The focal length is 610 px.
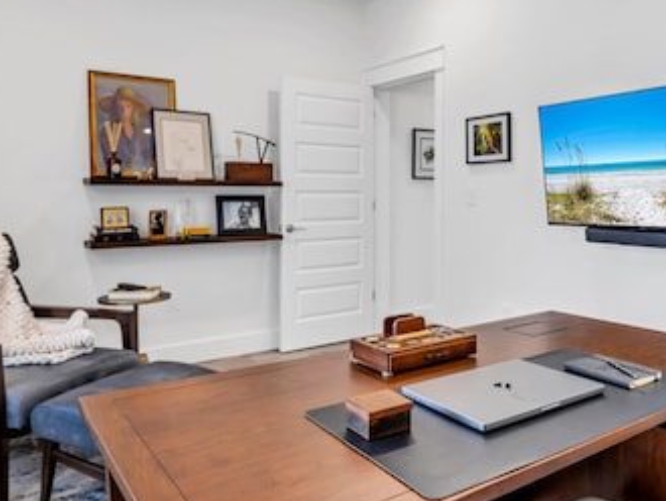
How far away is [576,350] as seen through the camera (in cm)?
170

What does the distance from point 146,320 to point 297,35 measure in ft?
7.77

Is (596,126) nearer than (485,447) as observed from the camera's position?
No

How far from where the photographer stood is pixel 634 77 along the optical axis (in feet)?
9.42

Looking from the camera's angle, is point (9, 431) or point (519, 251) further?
point (519, 251)

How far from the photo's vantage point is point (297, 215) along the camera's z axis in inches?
184

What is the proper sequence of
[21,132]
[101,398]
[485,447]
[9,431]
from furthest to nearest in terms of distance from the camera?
1. [21,132]
2. [9,431]
3. [101,398]
4. [485,447]

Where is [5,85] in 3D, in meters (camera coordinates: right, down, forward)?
(-1.89, -0.99, 3.86)

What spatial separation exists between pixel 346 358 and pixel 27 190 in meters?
2.95

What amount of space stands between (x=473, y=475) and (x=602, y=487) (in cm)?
93

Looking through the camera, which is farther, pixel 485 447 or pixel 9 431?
pixel 9 431

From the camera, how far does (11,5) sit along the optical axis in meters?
3.82

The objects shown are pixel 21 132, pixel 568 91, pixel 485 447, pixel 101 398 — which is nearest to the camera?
pixel 485 447

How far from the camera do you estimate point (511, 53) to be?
3.60 m

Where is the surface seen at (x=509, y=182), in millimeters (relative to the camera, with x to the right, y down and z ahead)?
(1114, -426, 3691)

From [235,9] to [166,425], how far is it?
383 cm

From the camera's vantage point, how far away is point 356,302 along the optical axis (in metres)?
5.04

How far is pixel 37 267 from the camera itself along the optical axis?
401 cm

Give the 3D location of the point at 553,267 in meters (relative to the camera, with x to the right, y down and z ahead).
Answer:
(1.28, 0.10, 3.40)

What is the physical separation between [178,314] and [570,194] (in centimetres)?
275

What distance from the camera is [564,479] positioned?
1.70 metres

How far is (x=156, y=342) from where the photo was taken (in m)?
4.39

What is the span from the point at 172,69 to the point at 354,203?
5.41 feet
